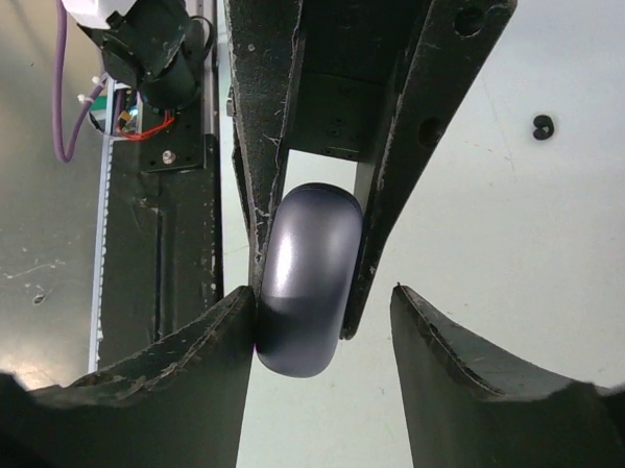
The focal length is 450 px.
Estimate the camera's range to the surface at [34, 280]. Somewhere near 477 millimetres.
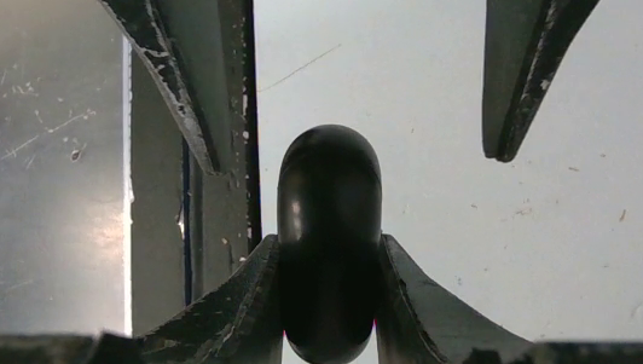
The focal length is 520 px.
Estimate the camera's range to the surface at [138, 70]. Somewhere near 459 millimetres.
